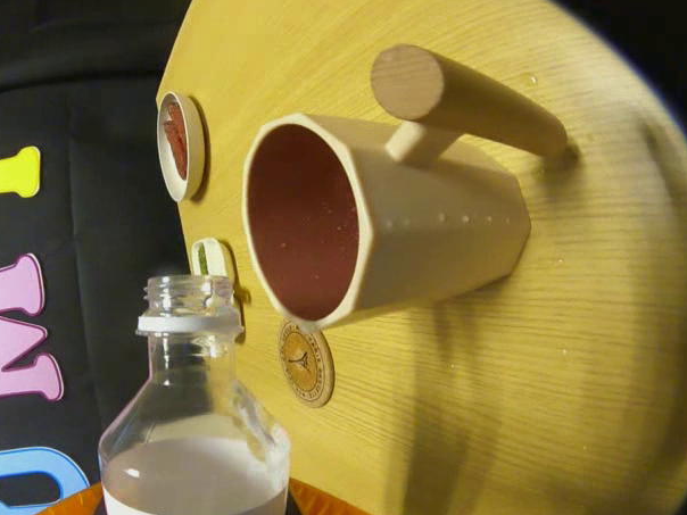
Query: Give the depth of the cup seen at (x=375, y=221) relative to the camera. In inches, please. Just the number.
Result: 4.0
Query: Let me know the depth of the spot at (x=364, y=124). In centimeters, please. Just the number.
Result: 12.5
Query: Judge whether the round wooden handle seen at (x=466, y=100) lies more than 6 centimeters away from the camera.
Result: yes
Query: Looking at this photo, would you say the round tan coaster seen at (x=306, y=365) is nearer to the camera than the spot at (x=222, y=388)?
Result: no
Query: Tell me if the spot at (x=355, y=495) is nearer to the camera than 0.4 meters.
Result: yes
